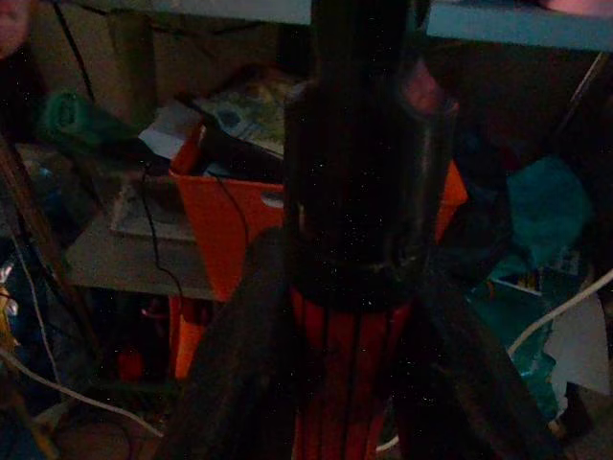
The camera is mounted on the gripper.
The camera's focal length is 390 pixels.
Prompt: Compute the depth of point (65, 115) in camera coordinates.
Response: Looks like 16.9 inches.

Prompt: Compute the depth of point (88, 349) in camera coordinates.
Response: Looks like 26.6 inches.

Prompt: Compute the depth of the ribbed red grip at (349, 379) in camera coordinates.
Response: Looks like 2.7 inches.

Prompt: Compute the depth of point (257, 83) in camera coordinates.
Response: Looks like 20.6 inches.

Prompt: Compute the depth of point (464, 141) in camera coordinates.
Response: Looks like 19.0 inches.

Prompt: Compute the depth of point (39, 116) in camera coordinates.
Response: Looks like 16.9 inches.

